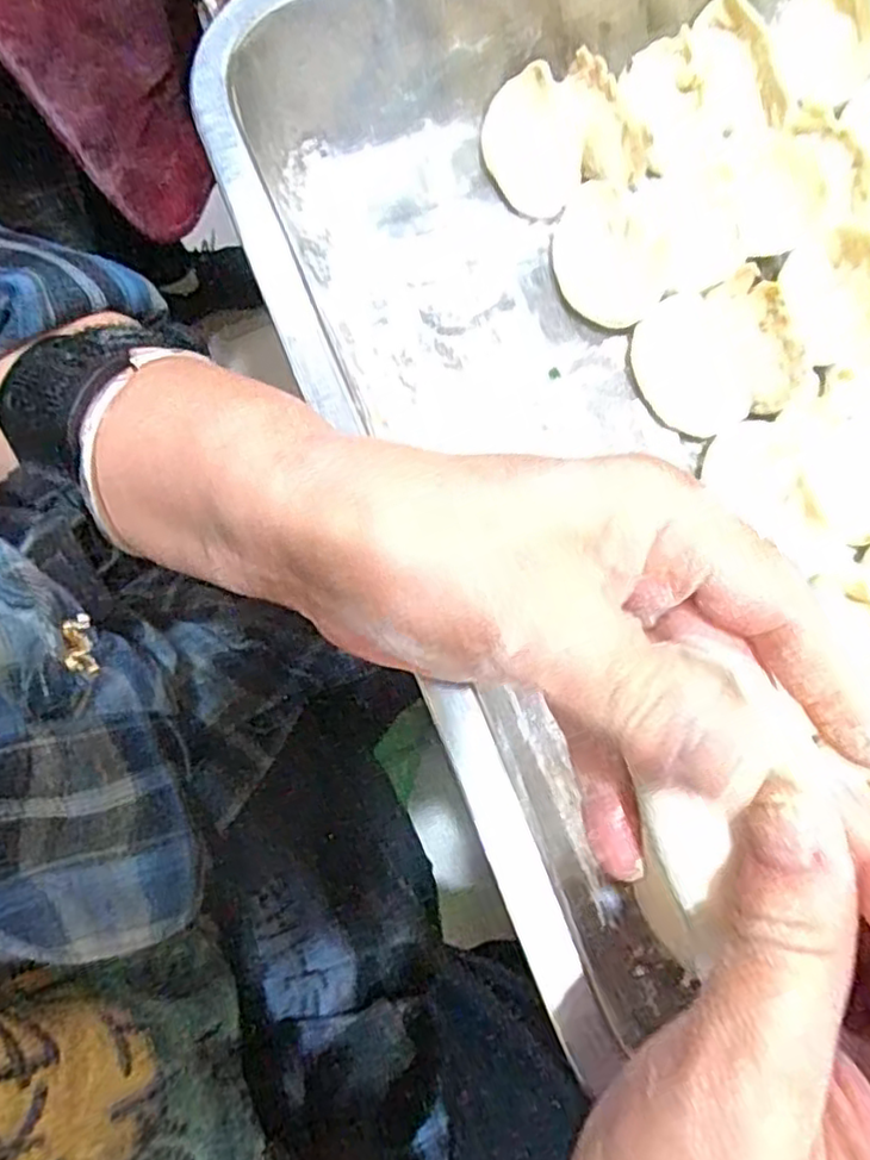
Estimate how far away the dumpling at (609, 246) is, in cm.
30.2
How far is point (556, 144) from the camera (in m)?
0.301
